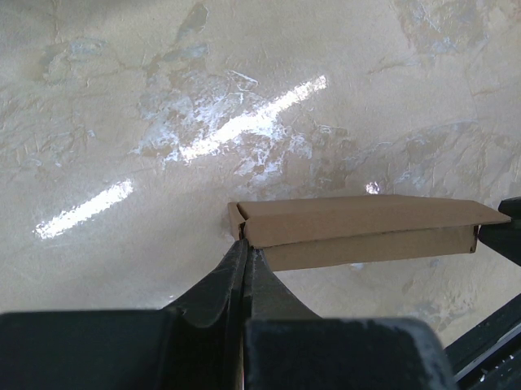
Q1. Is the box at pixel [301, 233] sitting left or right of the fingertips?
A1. Should be right.

